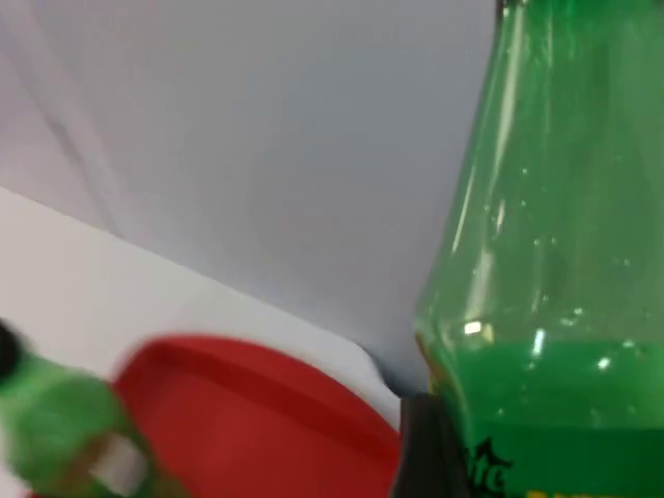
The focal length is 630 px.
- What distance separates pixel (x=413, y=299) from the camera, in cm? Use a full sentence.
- The camera is separated from pixel (x=413, y=299) by 44.2 cm.
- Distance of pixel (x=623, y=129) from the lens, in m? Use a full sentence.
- The estimated depth of pixel (x=623, y=129) from the camera is 0.092 m.
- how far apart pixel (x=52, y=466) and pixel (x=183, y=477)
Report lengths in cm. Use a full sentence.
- Pixel (x=52, y=466) and pixel (x=183, y=477) sit about 16.0 cm from each other.
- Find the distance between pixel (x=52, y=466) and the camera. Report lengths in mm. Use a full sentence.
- In this image, the depth of pixel (x=52, y=466) is roughly 323 mm.
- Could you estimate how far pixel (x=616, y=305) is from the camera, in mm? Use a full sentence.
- The camera is separated from pixel (x=616, y=305) by 85 mm.
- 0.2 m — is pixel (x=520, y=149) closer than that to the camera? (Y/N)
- Y.
